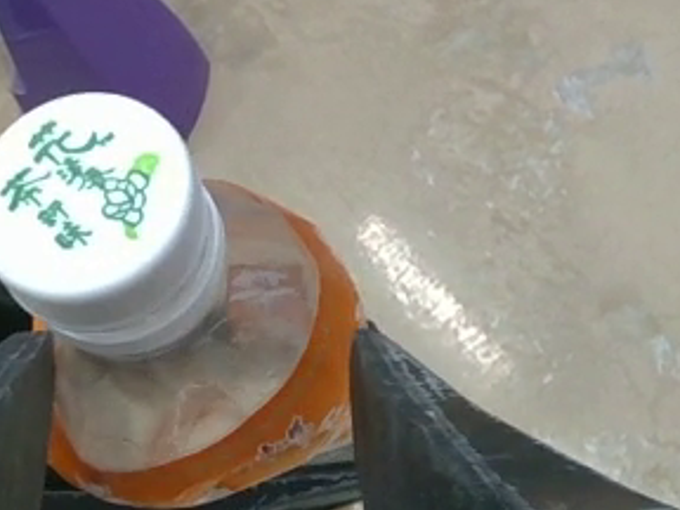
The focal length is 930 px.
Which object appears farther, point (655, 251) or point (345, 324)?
point (655, 251)

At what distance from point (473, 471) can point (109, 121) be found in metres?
0.066

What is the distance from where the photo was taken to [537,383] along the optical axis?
0.507 meters

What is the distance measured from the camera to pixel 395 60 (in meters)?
0.597

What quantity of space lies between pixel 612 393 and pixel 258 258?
0.376 meters

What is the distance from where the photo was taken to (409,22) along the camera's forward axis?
605 millimetres

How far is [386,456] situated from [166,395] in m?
0.046

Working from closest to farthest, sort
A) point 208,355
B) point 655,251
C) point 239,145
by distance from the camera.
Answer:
point 208,355, point 655,251, point 239,145

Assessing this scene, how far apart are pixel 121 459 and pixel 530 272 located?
1.309ft

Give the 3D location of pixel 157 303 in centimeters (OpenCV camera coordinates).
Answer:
(-2.5, 0.7, 12.7)

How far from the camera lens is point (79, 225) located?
4.67 inches

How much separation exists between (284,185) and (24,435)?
461mm

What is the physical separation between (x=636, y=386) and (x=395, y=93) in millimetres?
222

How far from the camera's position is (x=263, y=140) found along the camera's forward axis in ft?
1.955

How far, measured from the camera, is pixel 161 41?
56.2cm

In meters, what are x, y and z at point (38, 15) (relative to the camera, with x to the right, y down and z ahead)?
(-0.162, -0.129, 0.482)

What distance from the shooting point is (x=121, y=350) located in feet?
0.461

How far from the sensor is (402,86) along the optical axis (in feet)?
1.933

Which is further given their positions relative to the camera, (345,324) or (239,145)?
(239,145)

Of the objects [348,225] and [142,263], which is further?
[348,225]

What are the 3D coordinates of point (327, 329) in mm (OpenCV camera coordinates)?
(-3, 13, 169)

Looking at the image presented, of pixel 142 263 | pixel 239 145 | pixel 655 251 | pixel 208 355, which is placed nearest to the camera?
pixel 142 263

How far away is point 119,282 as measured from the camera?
11.6 cm
